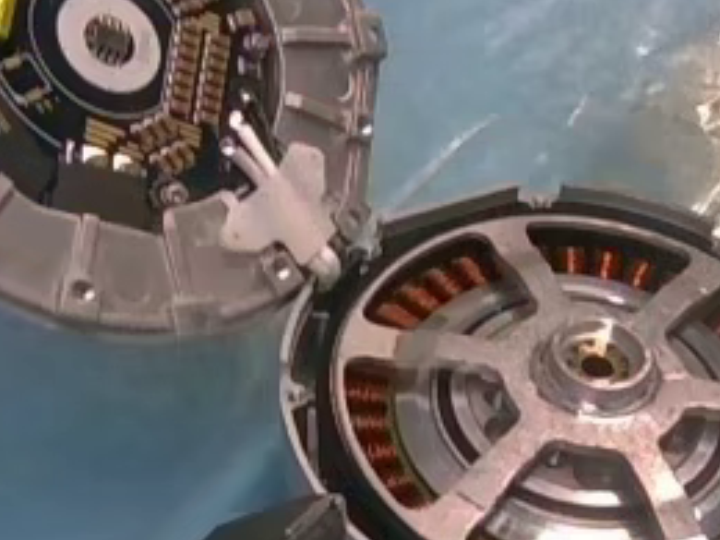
[request] How far away from the viewer does the surface at <9, 425> sit?
[reply] 19.7 centimeters
[request] Give the depth of the surface at <156, 508> relative to the camera.
[reply] 18.4 centimeters
[request] Depth to the surface at <37, 461>, please.
[reply] 19.1 centimeters
